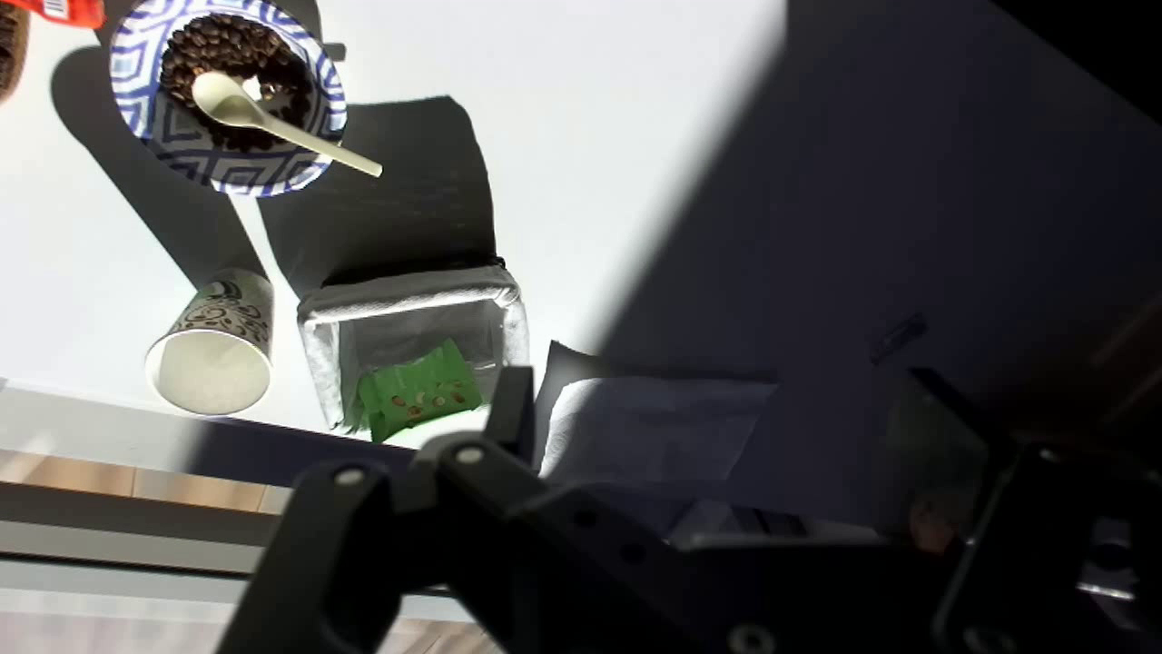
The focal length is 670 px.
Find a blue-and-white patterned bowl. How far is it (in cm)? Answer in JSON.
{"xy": [260, 173], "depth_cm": 50.9}
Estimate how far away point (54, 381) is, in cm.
62.8
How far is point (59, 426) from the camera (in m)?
0.656
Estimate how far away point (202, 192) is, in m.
0.547
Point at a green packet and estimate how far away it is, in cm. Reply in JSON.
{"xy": [418, 391], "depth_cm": 61.1}
